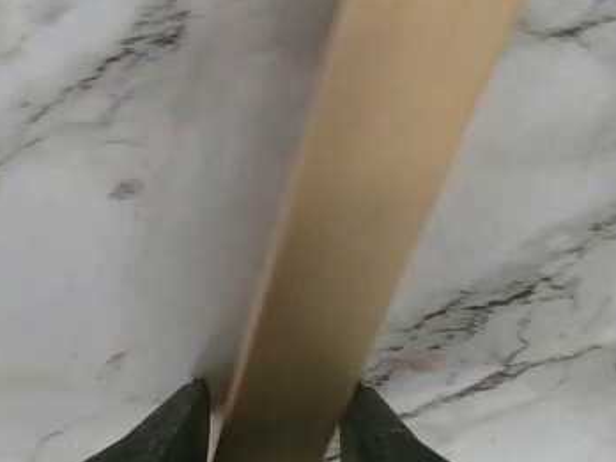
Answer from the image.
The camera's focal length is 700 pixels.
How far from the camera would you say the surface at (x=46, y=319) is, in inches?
5.3 inches
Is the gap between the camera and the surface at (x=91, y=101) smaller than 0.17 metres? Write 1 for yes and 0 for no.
1
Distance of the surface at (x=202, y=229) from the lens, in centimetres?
12.5 centimetres
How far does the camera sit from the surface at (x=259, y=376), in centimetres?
12.0 centimetres
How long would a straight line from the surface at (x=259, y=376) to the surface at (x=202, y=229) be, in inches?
1.1 inches
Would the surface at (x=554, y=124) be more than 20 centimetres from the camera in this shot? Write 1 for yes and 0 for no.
0
